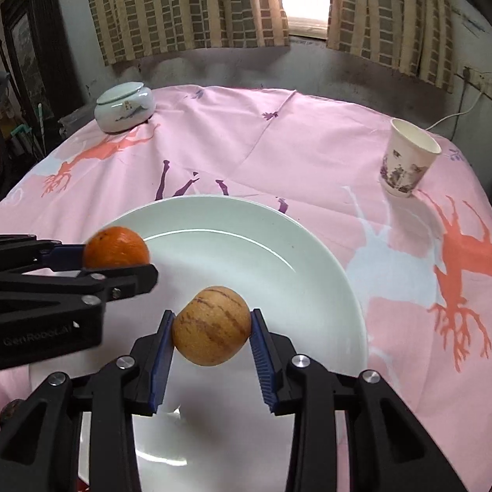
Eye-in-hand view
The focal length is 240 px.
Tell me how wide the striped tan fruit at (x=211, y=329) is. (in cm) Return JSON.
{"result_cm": 3.8}
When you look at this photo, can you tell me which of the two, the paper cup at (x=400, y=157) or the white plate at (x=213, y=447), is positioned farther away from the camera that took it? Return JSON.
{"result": "paper cup"}
